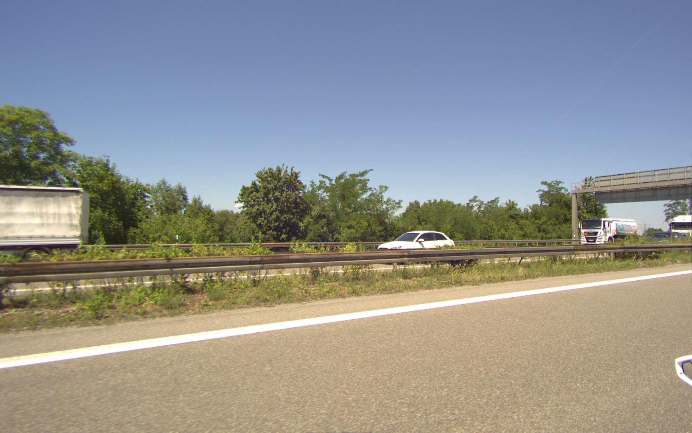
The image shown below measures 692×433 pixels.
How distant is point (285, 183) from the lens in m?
31.7

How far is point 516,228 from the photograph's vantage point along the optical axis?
150 feet

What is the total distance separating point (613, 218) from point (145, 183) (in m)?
49.0

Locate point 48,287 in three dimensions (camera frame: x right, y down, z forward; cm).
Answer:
(-524, 115, 619)

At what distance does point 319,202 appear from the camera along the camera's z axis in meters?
36.0

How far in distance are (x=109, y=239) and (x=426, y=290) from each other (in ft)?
52.0

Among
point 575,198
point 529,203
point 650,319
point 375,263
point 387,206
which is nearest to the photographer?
point 650,319

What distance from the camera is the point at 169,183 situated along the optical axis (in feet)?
98.7

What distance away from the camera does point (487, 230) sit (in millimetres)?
43952

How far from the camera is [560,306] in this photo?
21.3 ft

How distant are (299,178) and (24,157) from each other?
19.4 meters

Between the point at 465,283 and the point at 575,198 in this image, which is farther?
the point at 575,198

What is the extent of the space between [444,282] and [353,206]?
27104 mm

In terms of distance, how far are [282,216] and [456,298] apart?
948 inches

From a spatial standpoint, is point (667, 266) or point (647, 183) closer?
point (667, 266)

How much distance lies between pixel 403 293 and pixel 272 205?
25.0 m

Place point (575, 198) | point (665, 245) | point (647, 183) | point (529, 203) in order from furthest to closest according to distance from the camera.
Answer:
point (575, 198) → point (529, 203) → point (647, 183) → point (665, 245)

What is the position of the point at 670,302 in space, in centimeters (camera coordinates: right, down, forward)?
(625, 156, 690)

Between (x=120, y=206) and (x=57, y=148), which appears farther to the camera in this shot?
(x=57, y=148)

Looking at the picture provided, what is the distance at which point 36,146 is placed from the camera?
79.9ft

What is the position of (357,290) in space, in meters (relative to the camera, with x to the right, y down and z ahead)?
(0.19, 1.45, 7.54)

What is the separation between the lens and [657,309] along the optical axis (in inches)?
250

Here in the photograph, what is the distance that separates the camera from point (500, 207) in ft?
146
